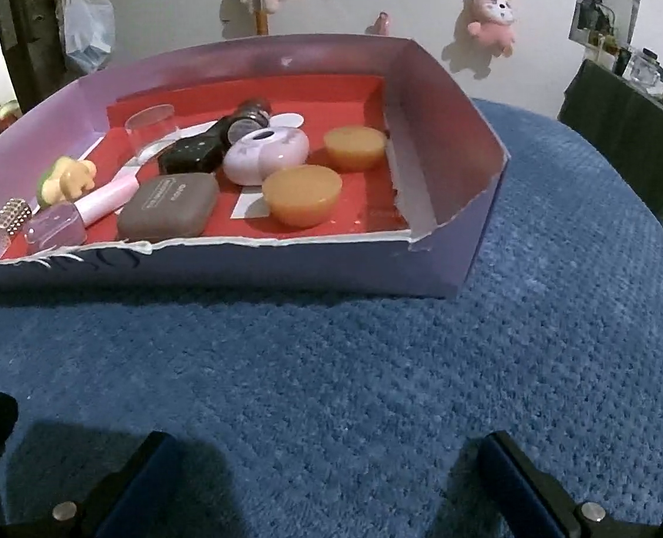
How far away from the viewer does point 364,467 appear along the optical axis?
3.88 inches

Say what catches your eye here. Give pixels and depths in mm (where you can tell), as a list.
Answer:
- shallow lilac cardboard tray (451, 118): 155 mm
- lilac round case (266, 154): 185 mm
- brown case (169, 207): 162 mm
- pink nail polish bottle (78, 215): 165 mm
- studded gold cylinder (9, 221)
- blue textured mat (562, 306): 146 mm

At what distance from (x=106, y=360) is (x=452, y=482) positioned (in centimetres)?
13.9

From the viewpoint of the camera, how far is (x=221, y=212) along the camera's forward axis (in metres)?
0.187

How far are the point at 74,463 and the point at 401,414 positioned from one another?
0.401ft

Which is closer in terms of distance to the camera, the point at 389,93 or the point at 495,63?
the point at 389,93

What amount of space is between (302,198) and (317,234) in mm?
18

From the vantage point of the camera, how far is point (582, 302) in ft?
0.485

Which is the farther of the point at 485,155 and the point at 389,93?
the point at 389,93

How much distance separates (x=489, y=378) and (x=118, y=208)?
21.8cm

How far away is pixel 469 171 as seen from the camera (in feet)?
0.428

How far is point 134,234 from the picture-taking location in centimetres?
15.7

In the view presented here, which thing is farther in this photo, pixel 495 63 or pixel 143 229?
pixel 495 63

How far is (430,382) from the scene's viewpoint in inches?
4.70

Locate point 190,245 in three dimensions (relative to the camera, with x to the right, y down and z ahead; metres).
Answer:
(-0.046, -0.009, 0.114)

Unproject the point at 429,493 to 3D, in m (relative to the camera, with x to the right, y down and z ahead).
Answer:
(0.031, 0.067, 0.092)

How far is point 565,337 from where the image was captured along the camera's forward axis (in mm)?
133

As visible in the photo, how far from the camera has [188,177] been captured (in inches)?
7.14
